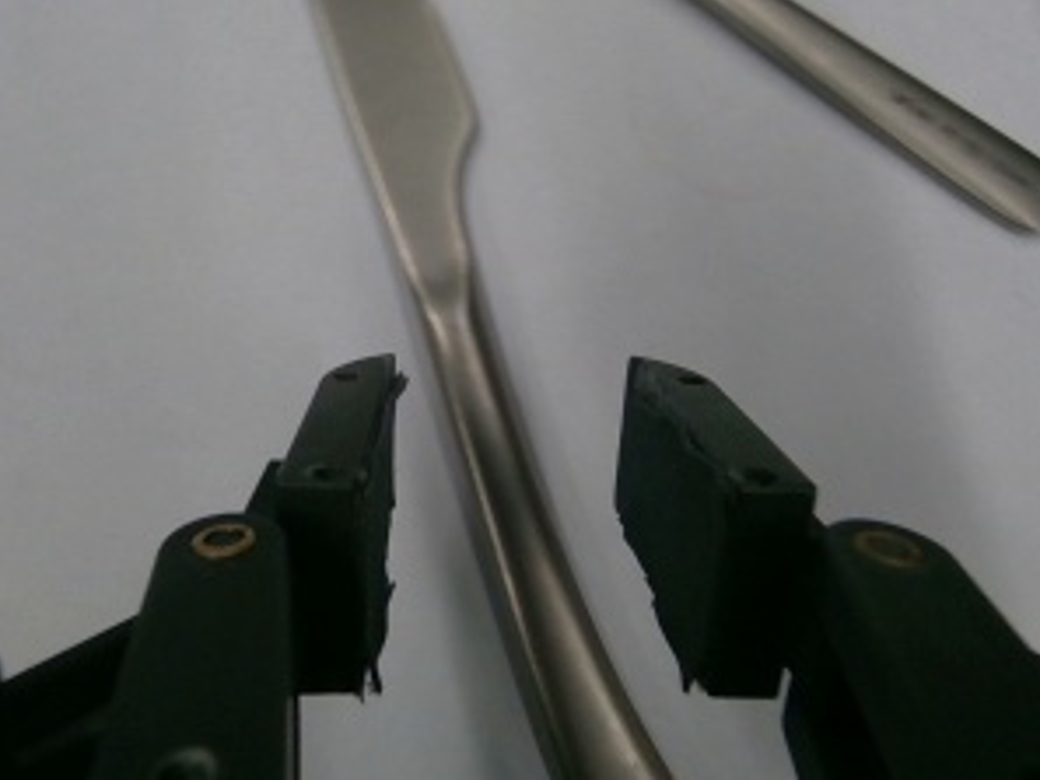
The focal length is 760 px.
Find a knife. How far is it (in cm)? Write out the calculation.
Position in the image: (989, 169)
Endpoints: (826, 101), (863, 46)
Size in the image = sqrt((863 - 826)^2 + (101 - 46)^2) = 66 px
Real size: about 1.2 cm
Distance = focal length * real size / size in the image = 760 * 1.2 / 66 = 13.8 cm
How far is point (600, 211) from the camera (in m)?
0.134
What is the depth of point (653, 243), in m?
0.134
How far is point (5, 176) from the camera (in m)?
0.134
